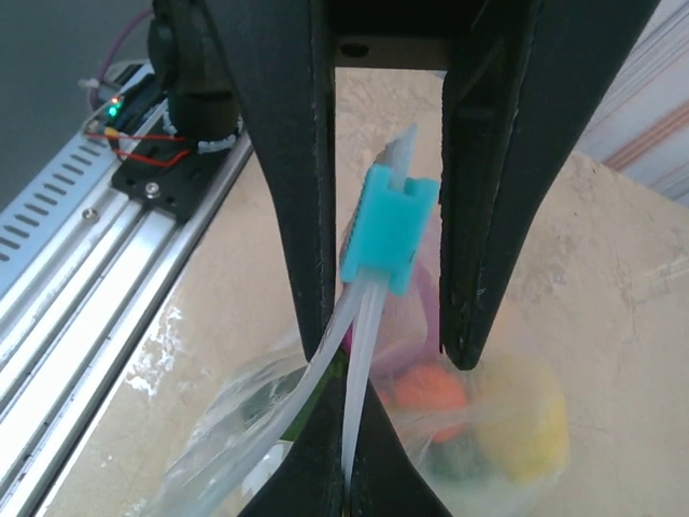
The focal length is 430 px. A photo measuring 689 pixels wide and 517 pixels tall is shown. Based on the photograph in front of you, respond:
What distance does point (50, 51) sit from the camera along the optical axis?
0.391 metres

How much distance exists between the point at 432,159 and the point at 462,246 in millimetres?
413

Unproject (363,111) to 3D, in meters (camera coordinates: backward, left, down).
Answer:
(-0.482, -0.024, -0.164)

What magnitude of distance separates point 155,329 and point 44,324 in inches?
2.85

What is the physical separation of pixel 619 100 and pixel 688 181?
18.8 cm

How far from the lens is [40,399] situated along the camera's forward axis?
0.276 metres

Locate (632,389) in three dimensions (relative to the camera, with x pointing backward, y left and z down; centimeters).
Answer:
(-43.2, -29.8, 13.7)

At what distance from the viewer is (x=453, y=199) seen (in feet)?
0.308

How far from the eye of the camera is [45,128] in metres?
0.358

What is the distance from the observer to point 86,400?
0.283 meters

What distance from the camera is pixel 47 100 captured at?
1.213 feet

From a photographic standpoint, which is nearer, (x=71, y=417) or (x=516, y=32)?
(x=516, y=32)

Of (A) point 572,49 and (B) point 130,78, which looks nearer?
(A) point 572,49

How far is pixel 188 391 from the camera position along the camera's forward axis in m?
0.305

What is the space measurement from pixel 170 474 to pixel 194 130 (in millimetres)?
266

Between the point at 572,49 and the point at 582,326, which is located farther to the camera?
the point at 582,326

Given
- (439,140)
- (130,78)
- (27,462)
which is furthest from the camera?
(439,140)

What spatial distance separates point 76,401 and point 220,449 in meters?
0.100

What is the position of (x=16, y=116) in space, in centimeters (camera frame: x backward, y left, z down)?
(-35.5, 27.5, -11.7)

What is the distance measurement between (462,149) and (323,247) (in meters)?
0.037

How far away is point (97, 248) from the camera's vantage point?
32.8 cm

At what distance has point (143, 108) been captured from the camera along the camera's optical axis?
39.0cm

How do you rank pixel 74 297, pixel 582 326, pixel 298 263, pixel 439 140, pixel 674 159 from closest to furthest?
1. pixel 298 263
2. pixel 74 297
3. pixel 582 326
4. pixel 439 140
5. pixel 674 159
